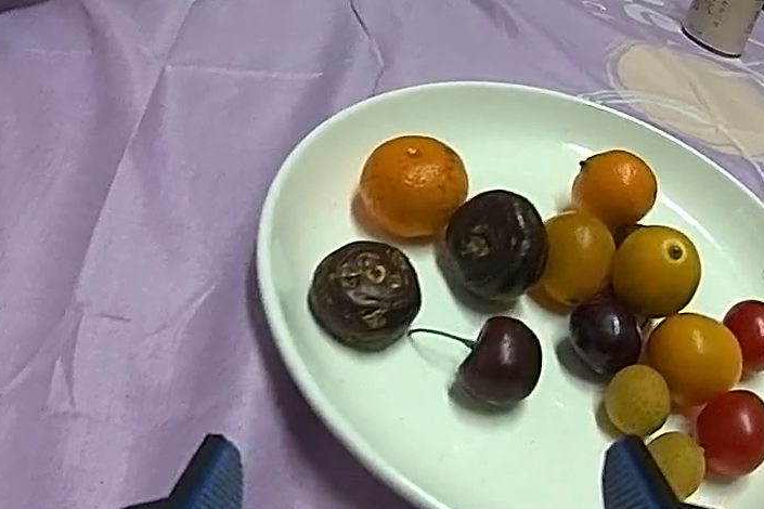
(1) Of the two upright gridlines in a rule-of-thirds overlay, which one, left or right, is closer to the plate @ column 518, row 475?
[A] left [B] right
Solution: B
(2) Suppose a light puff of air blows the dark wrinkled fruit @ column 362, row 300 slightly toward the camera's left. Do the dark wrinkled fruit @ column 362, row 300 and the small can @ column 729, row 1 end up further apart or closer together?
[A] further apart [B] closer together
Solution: A
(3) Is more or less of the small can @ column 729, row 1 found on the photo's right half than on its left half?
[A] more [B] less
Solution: A
